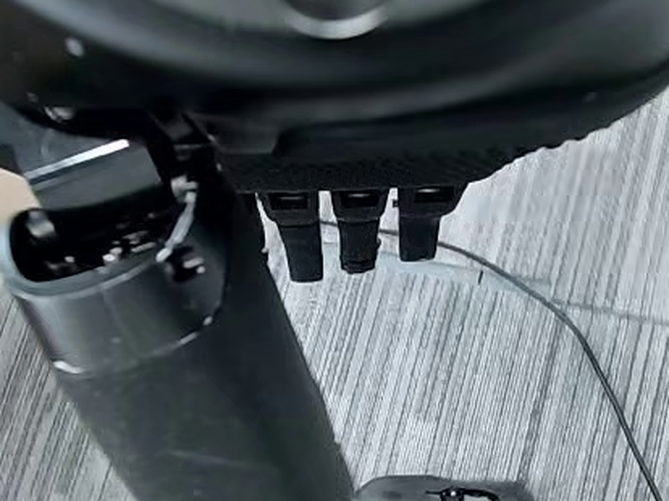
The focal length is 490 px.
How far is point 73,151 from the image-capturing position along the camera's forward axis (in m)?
0.064

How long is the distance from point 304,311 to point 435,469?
0.246 metres

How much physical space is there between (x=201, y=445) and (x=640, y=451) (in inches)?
23.22

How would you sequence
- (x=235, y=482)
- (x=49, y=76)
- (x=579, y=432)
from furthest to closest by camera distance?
1. (x=579, y=432)
2. (x=235, y=482)
3. (x=49, y=76)

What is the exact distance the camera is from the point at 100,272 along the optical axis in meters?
0.059

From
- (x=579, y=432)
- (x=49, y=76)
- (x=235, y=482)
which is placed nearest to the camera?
(x=49, y=76)

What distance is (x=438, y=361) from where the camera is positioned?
1.885 feet

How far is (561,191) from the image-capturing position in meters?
0.606

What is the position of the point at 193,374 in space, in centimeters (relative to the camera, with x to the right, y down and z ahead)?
(-1.9, 1.6, 6.2)

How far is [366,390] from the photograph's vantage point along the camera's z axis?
1.891 feet

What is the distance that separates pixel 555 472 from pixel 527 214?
29.5 cm

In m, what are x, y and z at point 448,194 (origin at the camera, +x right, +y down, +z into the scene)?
(0.025, -0.012, 0.111)

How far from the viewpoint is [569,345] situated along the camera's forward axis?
554 mm

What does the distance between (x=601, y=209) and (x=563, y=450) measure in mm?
278

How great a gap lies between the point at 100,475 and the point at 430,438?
433 millimetres

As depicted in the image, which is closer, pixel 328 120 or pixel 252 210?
pixel 328 120

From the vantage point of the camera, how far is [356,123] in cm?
6.3

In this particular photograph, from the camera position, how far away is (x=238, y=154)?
7.2 cm

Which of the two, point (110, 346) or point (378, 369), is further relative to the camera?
point (378, 369)

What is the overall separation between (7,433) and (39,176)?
30.52 inches

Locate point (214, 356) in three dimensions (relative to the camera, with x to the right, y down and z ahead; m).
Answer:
(-0.016, 0.014, 0.063)

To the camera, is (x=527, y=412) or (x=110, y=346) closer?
(x=110, y=346)

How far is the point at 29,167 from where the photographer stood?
65mm
